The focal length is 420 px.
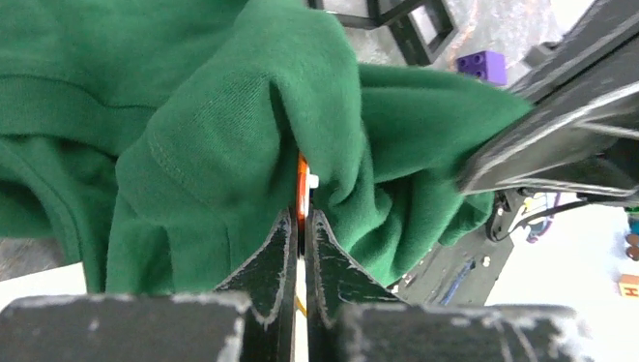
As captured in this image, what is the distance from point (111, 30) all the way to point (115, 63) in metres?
0.016

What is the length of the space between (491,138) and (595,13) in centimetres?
4.6

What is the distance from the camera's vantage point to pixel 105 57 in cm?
18.6

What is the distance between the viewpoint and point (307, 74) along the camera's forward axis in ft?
0.384

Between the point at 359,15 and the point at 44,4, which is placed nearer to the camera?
the point at 44,4

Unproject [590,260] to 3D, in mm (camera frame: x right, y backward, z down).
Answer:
(413, -649, 122)

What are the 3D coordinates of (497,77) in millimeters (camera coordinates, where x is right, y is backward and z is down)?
(180, -423, -104)

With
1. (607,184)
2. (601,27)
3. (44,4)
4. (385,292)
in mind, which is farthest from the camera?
(44,4)

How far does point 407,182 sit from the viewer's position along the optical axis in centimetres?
14.6

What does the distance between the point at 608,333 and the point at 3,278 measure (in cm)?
80.9

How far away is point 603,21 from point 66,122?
0.188 m

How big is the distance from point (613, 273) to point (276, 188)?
2.559ft

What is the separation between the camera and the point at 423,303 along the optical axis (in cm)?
38.2

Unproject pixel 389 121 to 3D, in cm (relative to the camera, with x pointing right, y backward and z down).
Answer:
(2.2, -13.1, -1.9)

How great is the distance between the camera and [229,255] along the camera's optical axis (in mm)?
155

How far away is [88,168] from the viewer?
0.580 ft

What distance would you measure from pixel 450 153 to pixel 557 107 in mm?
30

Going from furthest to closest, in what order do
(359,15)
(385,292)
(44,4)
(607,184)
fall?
(359,15) > (44,4) > (607,184) > (385,292)

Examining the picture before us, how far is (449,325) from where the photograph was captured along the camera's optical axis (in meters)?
0.033

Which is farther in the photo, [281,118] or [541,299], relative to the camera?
[541,299]

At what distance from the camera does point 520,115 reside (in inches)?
4.50

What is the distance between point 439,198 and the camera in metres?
0.138

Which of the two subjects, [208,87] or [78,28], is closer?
[208,87]
